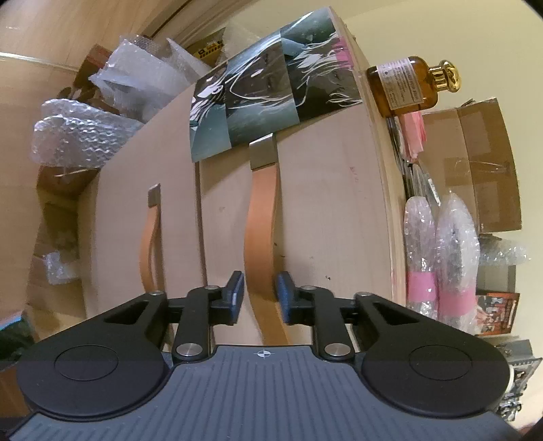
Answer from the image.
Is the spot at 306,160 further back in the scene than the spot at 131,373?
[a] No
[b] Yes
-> b
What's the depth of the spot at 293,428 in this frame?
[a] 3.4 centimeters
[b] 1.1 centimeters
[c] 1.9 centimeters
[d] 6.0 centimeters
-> a
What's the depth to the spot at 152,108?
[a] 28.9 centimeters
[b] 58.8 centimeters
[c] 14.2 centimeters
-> b
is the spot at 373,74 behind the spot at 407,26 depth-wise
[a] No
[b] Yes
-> a
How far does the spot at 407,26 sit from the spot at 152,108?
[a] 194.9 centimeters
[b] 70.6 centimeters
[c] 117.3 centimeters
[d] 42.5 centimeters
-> b
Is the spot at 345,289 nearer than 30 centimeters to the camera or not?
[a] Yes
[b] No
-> a
